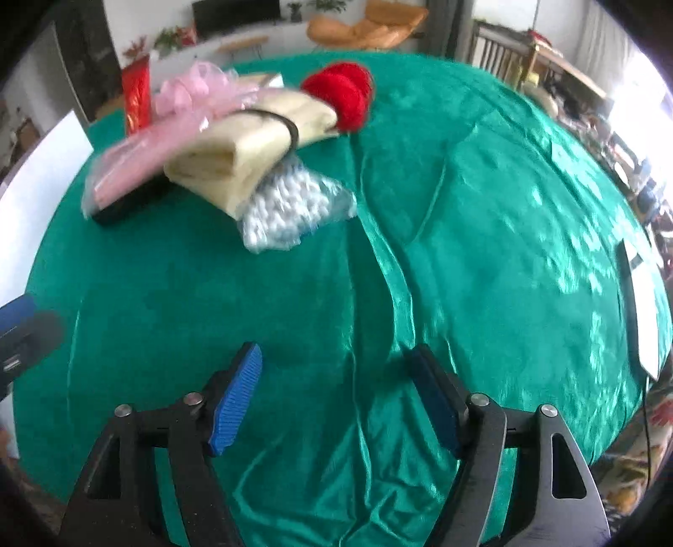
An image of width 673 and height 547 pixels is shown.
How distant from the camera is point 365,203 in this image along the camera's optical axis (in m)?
0.16

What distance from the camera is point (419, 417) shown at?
100 millimetres

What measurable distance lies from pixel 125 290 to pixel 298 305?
0.12 m

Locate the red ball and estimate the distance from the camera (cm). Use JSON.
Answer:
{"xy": [341, 91], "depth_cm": 15.9}

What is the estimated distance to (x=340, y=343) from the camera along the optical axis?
11.8 cm

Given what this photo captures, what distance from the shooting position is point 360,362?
0.372 feet

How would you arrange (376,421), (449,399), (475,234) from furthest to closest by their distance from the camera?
(475,234) → (376,421) → (449,399)

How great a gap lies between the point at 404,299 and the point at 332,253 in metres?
0.05

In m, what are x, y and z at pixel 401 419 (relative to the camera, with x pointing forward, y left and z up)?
(0.101, -0.030, -0.062)

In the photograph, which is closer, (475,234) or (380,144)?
(475,234)

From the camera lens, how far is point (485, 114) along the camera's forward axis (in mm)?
246

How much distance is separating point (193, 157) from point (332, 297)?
10.5 cm

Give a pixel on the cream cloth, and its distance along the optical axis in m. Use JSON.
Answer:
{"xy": [248, 143], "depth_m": 0.103}

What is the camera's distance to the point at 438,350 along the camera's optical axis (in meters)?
0.12

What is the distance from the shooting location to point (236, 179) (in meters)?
0.11

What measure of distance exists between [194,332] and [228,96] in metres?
0.19

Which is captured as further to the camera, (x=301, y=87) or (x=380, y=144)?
(x=380, y=144)

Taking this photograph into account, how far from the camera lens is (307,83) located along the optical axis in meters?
0.16

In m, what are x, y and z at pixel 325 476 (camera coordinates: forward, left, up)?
(0.088, 0.003, -0.085)
